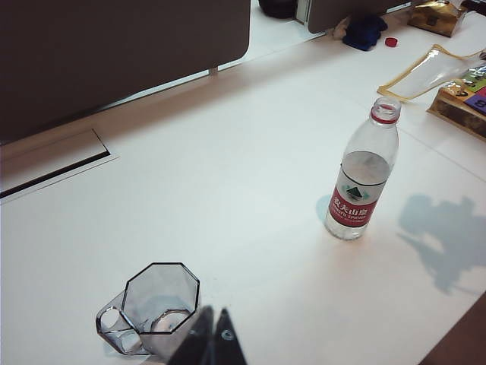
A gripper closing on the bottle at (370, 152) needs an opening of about 5.9 centimeters.
